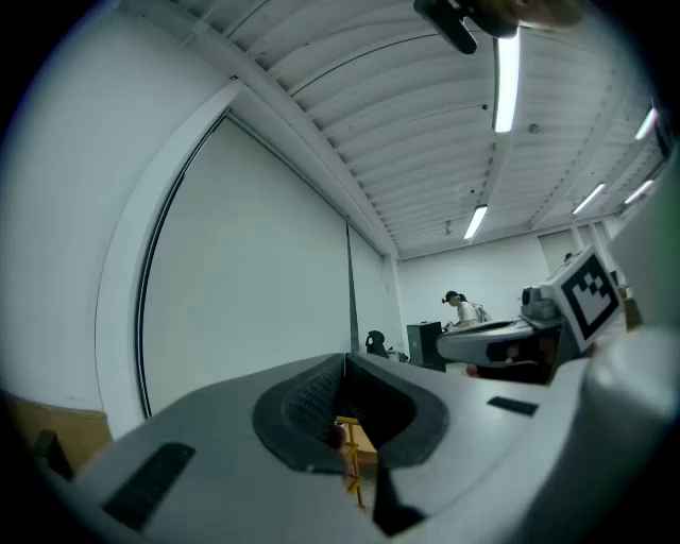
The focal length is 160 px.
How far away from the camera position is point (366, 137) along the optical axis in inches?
53.56

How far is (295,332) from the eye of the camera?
102.4cm

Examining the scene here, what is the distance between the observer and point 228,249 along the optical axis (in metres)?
0.71

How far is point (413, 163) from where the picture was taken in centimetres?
163.2

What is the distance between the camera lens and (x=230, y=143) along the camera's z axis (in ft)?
2.39

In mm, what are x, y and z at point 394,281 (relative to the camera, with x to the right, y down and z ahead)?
(1121, 157, 3439)

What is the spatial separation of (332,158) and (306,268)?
1.21 meters

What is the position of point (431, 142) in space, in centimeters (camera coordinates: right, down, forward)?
(96.6, -144.6, 133.3)

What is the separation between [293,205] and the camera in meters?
1.25

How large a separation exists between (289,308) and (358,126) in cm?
178.6

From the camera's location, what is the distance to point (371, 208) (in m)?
2.45

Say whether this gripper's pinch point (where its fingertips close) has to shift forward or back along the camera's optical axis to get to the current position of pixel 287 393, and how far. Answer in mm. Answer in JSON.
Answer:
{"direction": "back", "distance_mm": 51}

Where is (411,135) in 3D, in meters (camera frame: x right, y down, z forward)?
(0.707, -1.452, 1.286)

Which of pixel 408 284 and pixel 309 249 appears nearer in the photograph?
pixel 309 249

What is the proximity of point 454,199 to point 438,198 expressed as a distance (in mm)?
316

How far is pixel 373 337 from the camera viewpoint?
151.0 cm

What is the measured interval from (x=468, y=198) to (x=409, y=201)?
1.06 m

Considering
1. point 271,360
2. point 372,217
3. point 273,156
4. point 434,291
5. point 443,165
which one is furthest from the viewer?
point 434,291

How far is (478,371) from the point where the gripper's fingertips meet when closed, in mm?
169

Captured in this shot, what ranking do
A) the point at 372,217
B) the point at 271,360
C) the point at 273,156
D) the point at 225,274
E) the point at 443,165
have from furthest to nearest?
the point at 372,217 > the point at 443,165 > the point at 273,156 > the point at 271,360 > the point at 225,274

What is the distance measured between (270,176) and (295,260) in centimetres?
68.2

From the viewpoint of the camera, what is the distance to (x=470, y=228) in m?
2.45

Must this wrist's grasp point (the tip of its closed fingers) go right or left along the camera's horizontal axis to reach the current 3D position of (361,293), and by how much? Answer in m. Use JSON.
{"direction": "right", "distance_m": 0.234}

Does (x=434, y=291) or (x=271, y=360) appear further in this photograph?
(x=434, y=291)

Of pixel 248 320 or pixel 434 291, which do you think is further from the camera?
pixel 434 291

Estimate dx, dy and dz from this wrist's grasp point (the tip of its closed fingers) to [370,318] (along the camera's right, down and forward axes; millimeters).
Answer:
(369, 584, 2122)

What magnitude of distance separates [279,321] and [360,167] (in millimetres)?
1896
